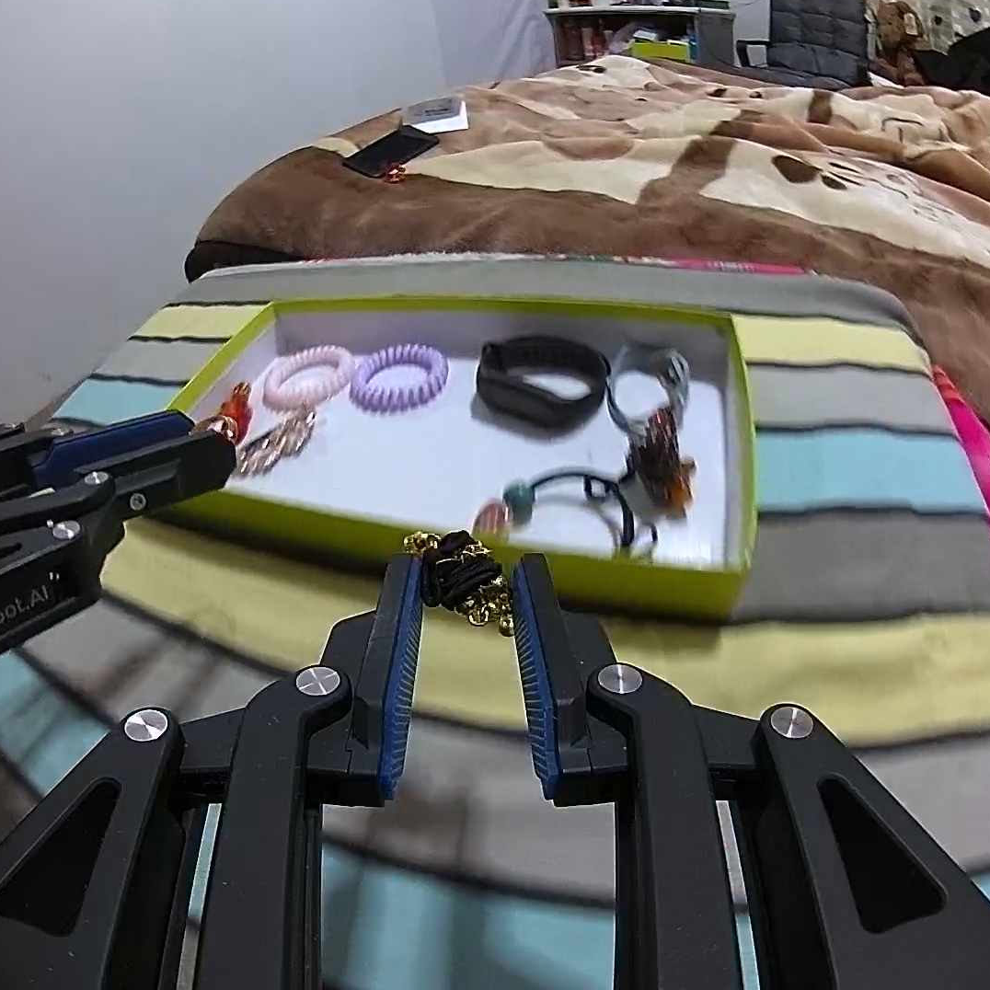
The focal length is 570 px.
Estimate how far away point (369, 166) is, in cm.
81.0
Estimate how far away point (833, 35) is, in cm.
144.5
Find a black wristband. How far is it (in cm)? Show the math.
Position in the image: (503, 391)
Opposite edges: (477, 367), (604, 394)
Size in the image = √((604 − 477)² + (394 − 367)²) = 130 px
Real size ≈ 6.2 cm
Distance from the camera = focal length × real size / size in the image = 570 × 6.2 / 130 = 27.2 cm
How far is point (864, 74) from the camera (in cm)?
140.8
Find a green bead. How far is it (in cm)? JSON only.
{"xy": [519, 495], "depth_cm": 22.0}
